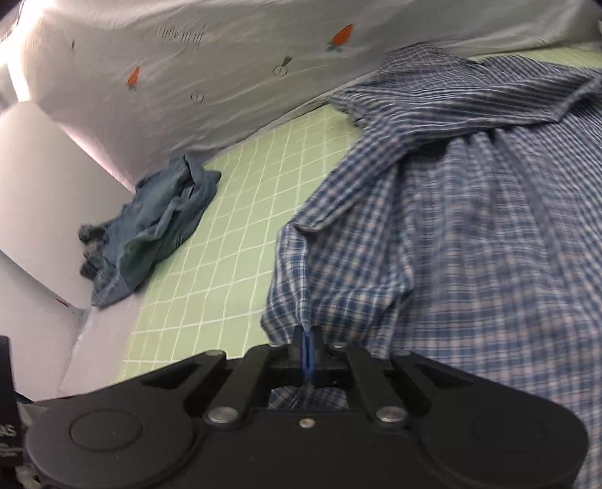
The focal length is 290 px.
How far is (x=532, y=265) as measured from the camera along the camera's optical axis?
0.153m

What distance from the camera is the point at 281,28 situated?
0.436 meters

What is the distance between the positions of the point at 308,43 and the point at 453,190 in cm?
44.4

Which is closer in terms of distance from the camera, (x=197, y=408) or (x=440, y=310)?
(x=197, y=408)

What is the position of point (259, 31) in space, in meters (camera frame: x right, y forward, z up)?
(-0.082, 0.440, 0.416)

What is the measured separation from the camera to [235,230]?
0.393m

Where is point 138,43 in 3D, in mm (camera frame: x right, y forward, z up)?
(-357, 439, 446)

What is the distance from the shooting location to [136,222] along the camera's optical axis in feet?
1.580

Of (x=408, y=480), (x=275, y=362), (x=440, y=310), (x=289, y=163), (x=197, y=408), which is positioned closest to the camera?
(x=408, y=480)

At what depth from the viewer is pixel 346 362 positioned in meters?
0.088

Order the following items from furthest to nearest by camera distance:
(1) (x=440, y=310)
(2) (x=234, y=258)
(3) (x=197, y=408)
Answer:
(2) (x=234, y=258)
(1) (x=440, y=310)
(3) (x=197, y=408)

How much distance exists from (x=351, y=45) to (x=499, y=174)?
426mm

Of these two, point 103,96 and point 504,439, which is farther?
point 103,96

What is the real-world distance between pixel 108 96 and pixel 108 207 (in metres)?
0.314

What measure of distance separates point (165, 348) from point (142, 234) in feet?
0.661

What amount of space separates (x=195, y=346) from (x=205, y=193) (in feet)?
0.980

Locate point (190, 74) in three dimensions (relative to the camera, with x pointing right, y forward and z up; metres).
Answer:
(-0.241, 0.510, 0.371)

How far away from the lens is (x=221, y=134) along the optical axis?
2.062ft

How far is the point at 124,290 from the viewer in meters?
0.453

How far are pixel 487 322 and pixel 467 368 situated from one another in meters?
0.033

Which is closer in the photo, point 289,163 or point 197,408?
point 197,408

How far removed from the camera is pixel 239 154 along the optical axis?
59.4 centimetres

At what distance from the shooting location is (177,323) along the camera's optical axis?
1.080 ft
